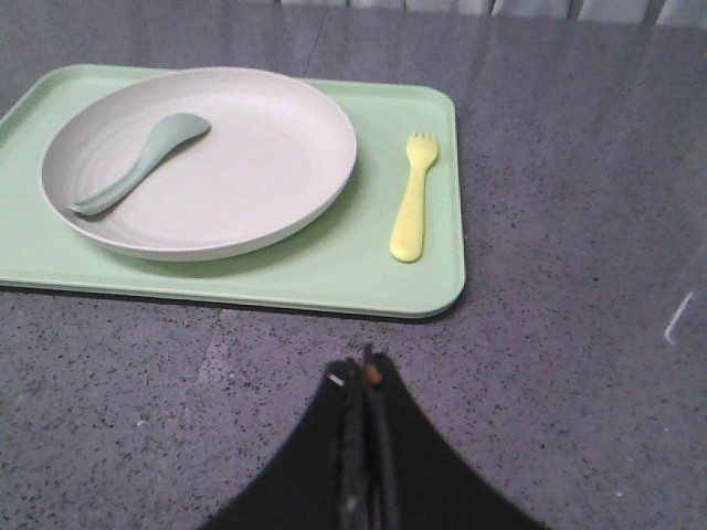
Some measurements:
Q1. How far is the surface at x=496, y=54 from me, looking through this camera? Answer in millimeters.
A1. Around 588 millimeters

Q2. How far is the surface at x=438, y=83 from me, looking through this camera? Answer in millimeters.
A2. Around 543 millimeters

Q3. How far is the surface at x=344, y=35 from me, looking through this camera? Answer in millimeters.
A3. Around 616 millimeters

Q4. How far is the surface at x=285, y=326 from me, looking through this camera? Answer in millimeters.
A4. Around 328 millimeters

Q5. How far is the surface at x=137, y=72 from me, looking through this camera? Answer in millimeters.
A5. Around 522 millimeters

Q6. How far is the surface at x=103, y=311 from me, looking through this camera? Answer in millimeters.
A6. Around 334 millimeters

